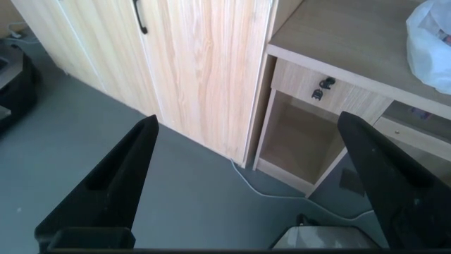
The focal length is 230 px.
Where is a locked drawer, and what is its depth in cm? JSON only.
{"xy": [297, 80], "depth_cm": 63.0}
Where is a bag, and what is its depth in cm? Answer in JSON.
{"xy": [428, 22], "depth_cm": 58.4}
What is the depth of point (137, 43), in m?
0.83
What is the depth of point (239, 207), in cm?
105.6
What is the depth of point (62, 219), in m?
0.07
